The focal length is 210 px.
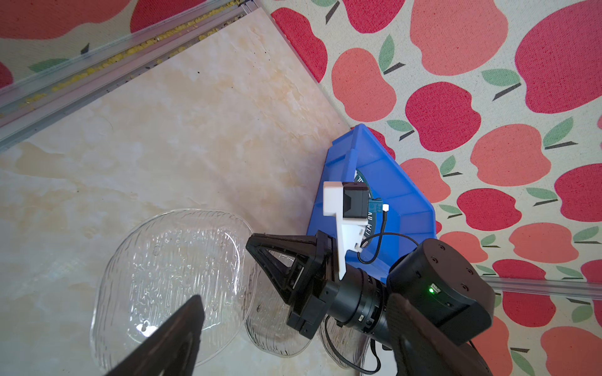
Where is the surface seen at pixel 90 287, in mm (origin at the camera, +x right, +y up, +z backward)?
(-205, -96, -210)

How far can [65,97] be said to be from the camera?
0.24 m

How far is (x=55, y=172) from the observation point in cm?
21.1

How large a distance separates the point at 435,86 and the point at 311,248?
0.47 metres

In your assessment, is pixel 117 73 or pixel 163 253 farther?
pixel 117 73

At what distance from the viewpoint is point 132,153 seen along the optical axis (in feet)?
0.84

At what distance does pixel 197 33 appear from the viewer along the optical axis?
1.174 feet

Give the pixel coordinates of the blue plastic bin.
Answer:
(407,195)

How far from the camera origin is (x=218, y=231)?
11.70 inches

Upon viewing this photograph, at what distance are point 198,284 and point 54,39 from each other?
1.018 feet

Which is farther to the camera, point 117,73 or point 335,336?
point 335,336

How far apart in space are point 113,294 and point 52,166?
13.4 cm

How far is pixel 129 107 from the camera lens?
0.26 m

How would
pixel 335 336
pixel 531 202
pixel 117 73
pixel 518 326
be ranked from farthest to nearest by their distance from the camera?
pixel 518 326 > pixel 531 202 > pixel 335 336 > pixel 117 73

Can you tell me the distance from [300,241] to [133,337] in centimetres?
19.6

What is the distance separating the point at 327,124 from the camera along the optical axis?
20.66 inches

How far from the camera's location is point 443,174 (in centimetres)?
61.7

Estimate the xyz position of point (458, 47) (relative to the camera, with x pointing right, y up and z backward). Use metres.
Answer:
(0.323, 0.254, -0.418)
